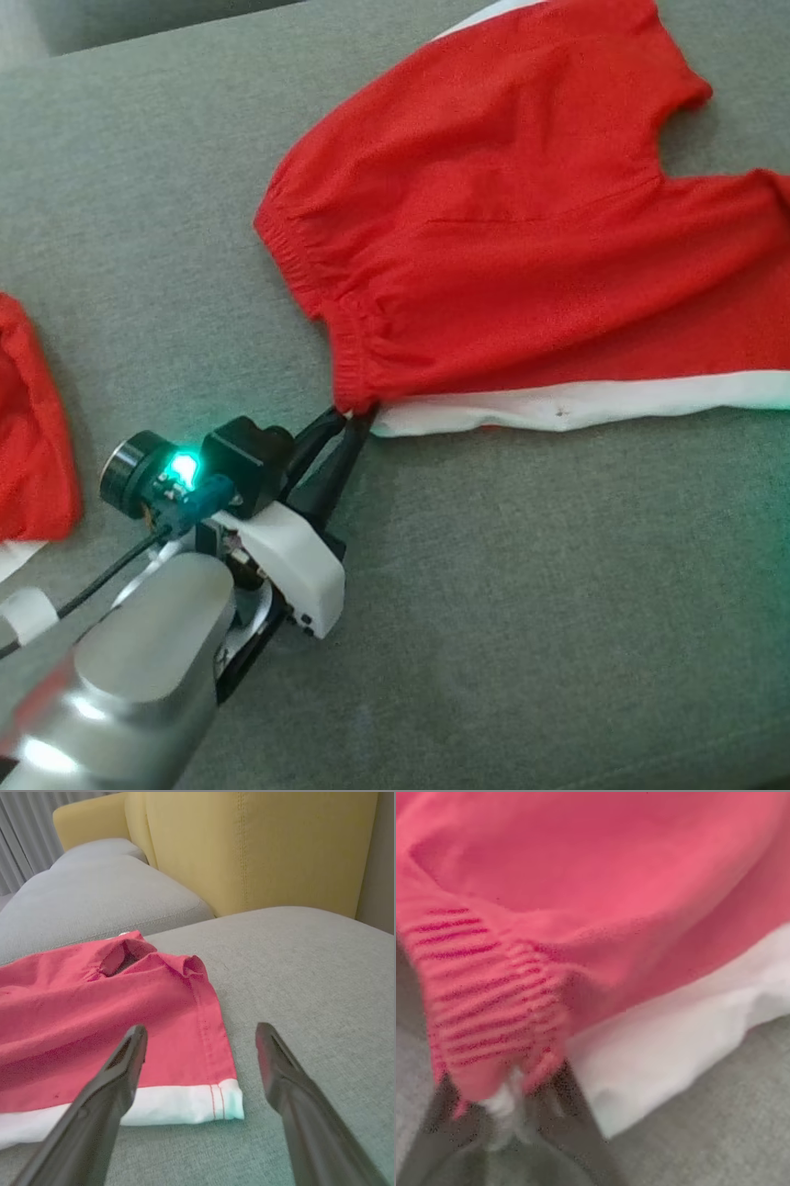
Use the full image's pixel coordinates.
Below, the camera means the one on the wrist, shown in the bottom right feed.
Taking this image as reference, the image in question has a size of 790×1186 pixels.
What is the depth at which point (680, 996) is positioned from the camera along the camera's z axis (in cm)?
15.4

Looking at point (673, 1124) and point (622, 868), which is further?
point (622, 868)

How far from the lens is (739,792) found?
22.2 cm

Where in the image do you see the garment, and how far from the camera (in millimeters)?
(548, 835), 159 millimeters

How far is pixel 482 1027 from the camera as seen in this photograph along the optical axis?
0.09 meters

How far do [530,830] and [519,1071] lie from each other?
0.09m

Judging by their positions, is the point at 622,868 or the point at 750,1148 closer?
the point at 750,1148

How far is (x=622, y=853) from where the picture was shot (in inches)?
6.92

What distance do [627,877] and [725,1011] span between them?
53 mm

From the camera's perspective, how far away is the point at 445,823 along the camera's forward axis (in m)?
0.14

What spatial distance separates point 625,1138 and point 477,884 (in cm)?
7.6

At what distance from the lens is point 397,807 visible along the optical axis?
137 millimetres

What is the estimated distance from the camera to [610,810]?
0.17 metres

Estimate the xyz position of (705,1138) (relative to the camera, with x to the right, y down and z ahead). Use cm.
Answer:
(2.6, 3.5, 12.8)

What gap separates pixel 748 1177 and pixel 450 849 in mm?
108

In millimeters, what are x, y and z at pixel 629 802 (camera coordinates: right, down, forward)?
(11, -61, 181)

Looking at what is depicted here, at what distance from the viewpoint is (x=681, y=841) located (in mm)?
192
